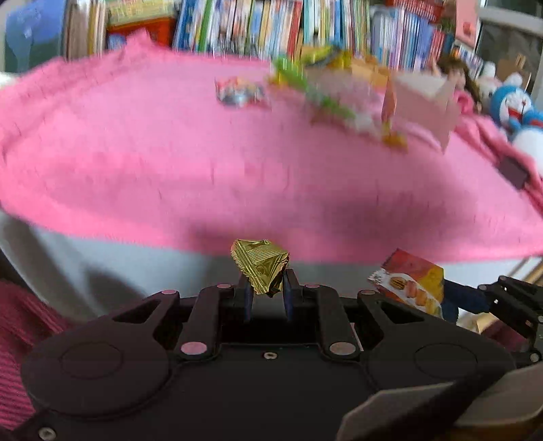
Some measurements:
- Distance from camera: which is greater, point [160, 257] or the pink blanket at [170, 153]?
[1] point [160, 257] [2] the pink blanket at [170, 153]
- [1] point [160, 257]
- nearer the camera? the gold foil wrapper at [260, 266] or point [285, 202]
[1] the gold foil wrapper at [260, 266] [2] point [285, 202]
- [1] the gold foil wrapper at [260, 266]
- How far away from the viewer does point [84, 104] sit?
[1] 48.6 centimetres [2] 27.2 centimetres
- [2] 27.2 centimetres
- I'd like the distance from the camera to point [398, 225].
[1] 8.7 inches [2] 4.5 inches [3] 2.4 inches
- [1] 8.7 inches
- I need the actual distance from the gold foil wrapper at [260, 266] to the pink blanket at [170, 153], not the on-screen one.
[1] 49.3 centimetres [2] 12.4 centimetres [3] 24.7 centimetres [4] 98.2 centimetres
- [2] 12.4 centimetres
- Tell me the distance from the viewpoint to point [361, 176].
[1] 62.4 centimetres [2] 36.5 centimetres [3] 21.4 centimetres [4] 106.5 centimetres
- [3] 21.4 centimetres
